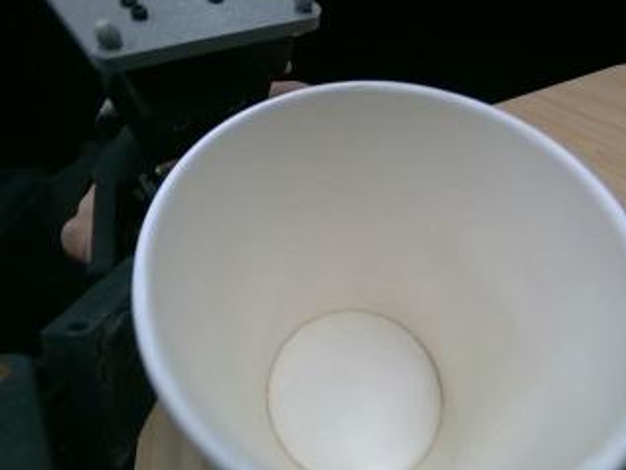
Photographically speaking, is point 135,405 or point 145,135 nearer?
point 135,405

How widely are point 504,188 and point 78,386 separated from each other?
0.255 feet

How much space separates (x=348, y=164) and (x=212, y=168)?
0.029m

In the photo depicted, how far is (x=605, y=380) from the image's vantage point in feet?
0.194

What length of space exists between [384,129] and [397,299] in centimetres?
5.0

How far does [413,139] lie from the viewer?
0.084 metres

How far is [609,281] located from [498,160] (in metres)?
0.027

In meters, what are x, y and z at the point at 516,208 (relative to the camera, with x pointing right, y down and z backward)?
(0.038, -0.005, -0.078)

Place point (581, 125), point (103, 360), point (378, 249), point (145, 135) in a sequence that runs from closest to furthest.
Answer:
point (103, 360), point (378, 249), point (145, 135), point (581, 125)

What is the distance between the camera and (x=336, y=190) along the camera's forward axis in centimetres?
9.3

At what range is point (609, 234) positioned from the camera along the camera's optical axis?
6.7 cm

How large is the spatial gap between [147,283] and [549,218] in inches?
2.63

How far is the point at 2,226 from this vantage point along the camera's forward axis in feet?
0.879

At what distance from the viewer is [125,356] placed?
0.218ft

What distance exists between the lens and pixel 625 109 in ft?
1.423

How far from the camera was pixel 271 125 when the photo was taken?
0.256ft

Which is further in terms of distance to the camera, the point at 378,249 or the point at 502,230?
the point at 378,249

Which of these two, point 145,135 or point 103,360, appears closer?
point 103,360

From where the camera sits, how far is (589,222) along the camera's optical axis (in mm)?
69

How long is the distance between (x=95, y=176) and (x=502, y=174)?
0.134 meters

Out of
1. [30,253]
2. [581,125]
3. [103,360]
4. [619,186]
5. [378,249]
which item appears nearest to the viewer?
[103,360]

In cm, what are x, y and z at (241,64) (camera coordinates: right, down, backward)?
(-2.3, -5.6, -14.0)

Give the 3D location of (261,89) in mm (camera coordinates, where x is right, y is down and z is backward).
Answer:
(-18, -51, -150)
